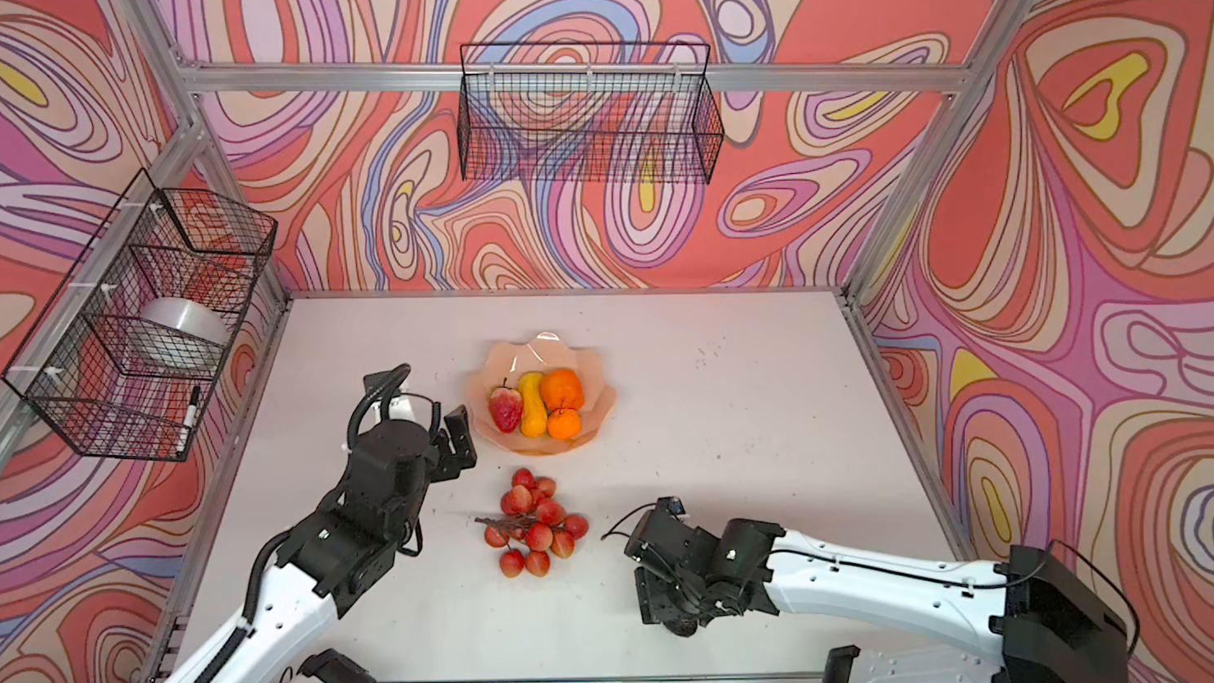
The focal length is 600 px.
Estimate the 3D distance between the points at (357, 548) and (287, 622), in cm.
7.9
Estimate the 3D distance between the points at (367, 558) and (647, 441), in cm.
58.5
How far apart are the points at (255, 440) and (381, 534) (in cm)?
56.8
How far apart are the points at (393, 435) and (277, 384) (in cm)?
63.4
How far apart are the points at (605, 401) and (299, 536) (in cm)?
59.3
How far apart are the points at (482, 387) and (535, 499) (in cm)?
24.2
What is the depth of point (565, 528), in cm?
89.2
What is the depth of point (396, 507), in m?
0.58
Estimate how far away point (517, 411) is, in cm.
100.3
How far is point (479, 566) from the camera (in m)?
0.87
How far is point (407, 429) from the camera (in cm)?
58.8
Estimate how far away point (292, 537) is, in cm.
53.7
